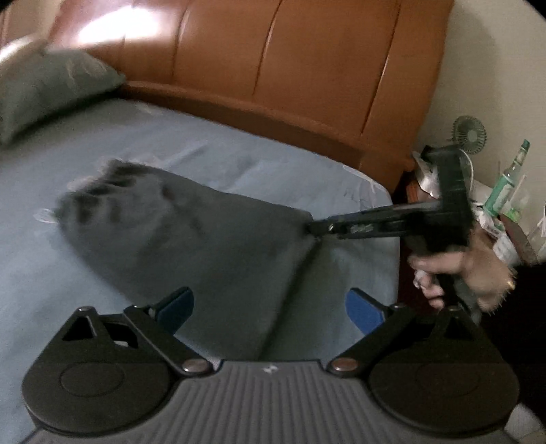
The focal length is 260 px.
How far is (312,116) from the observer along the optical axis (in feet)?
1.665

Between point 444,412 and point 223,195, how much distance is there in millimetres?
302

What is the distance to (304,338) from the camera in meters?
0.225

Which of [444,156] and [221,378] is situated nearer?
[221,378]

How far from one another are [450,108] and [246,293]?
721 millimetres

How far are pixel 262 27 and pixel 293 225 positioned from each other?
18.92 inches

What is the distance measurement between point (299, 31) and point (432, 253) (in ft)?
1.682

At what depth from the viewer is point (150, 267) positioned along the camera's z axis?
0.225 metres

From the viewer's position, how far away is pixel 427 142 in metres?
0.585

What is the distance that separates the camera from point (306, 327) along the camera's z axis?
234 millimetres

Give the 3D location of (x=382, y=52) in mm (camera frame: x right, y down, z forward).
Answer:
(233, -370, 392)

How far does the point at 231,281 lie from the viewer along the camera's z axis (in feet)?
0.785

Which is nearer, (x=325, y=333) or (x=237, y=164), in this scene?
(x=325, y=333)

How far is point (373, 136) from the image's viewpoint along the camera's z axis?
0.483 m

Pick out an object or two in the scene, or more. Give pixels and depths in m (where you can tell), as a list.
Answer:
- dark grey folded garment (191, 246): 0.254 m
- green pillow (44, 92)
- green bottle (505, 184)
- blue bed sheet (239, 164): 0.434 m
- small fan (469, 133): 0.456 m
- wooden headboard (273, 68): 0.484 m

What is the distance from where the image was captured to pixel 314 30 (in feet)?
1.363

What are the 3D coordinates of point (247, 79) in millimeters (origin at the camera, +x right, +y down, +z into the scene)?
(-50, -352, 512)
